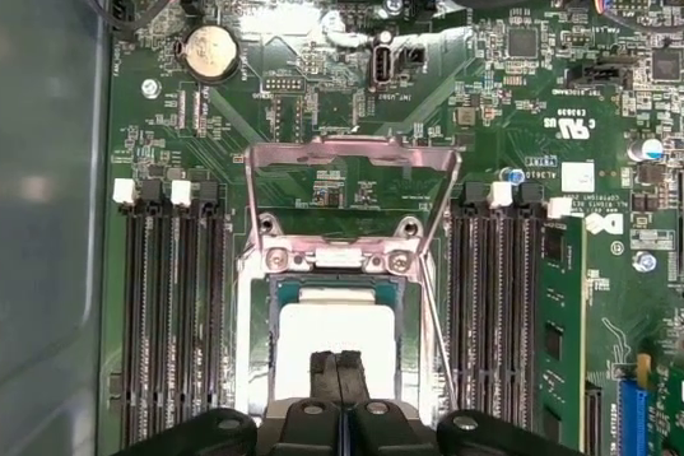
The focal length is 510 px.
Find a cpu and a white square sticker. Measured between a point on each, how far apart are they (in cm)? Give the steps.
Cpu: at (333, 326), depth ≈ 18.7 cm
White square sticker: at (577, 177), depth ≈ 19.9 cm
Offset in the image plane ≈ 11.2 cm
Depth offset = 19.9 - 18.7 = 1.2 cm
Straight-line distance = √(offset in the image plane² + depth offset²) = √(11.2² + 1.2²) = 11.3 cm
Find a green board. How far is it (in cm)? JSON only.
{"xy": [320, 107], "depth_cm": 19.9}
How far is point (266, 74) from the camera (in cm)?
19.9
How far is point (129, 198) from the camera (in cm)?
17.9
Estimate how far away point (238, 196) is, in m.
0.197
